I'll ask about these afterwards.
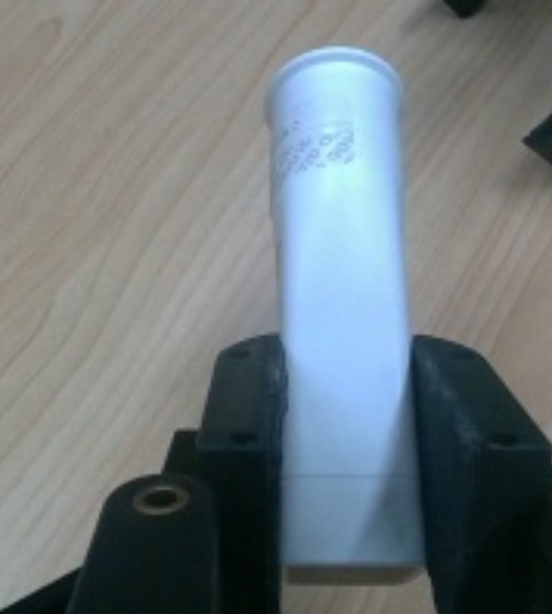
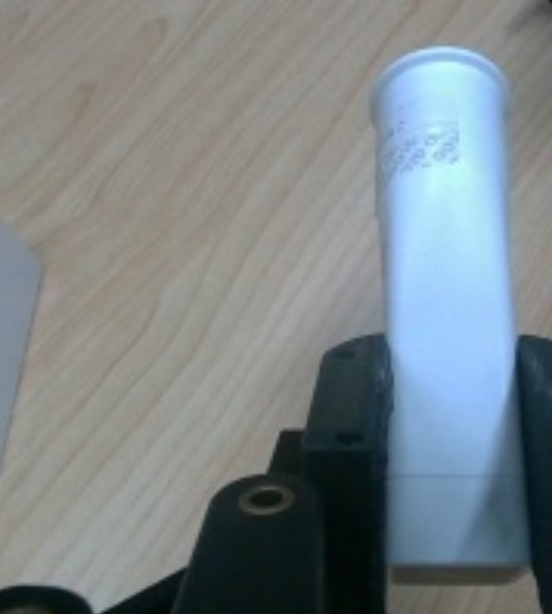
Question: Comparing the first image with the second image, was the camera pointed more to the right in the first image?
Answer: Yes.

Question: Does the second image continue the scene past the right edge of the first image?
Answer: No.

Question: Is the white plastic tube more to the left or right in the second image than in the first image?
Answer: Right.

